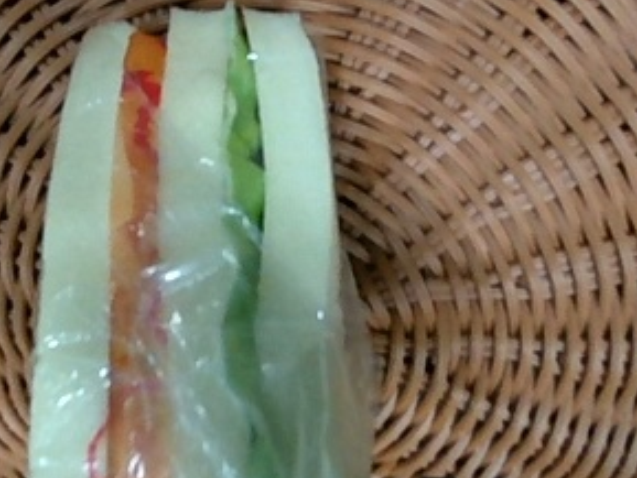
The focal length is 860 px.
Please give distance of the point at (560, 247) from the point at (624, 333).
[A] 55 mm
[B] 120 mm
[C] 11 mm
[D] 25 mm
[D]
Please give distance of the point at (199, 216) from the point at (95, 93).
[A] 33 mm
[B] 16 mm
[A]
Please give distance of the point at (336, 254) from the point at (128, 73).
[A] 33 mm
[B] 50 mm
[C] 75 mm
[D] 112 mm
[B]
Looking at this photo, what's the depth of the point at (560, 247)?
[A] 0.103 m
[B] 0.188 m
[B]
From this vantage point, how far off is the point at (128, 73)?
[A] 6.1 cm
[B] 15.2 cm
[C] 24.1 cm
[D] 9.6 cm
[B]
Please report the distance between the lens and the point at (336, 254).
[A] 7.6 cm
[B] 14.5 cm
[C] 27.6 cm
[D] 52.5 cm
[B]
